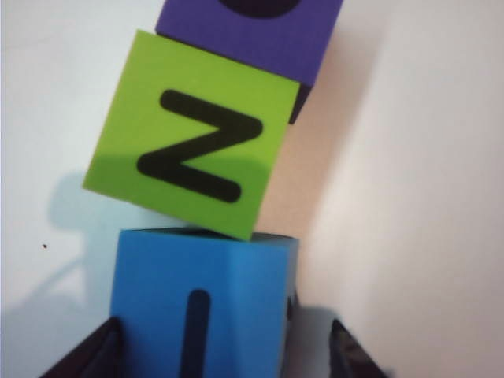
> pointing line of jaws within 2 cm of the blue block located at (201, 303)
Yes.
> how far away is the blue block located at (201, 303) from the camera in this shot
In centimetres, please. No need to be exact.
10
